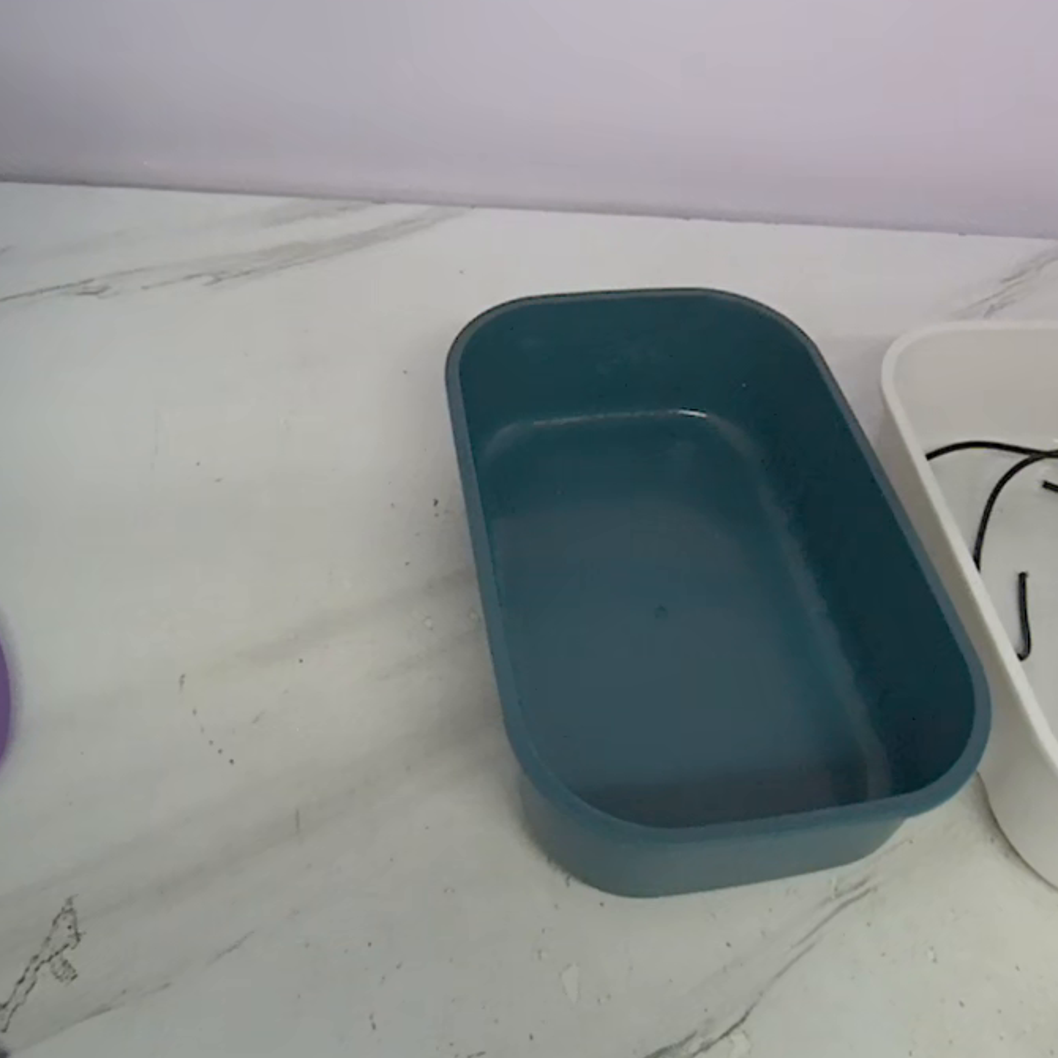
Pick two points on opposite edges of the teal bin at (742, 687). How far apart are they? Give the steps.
Actual span ≈ 16.8 cm
Edges: (485, 619), (915, 538)
Apparent span = √((915 - 485)² + (619 - 538)²) = 438 px
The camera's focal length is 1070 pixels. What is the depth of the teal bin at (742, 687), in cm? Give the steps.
Depth = focal length · actual span / apparent span = 1070 · 16.8 / 438 = 41.0 cm
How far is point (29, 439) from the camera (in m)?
0.477
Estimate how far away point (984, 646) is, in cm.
37.3
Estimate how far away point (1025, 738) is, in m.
0.352
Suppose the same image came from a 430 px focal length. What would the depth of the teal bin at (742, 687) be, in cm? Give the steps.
Depth = focal length · actual span / apparent span = 430 · 16.8 / 438 = 16.5 cm
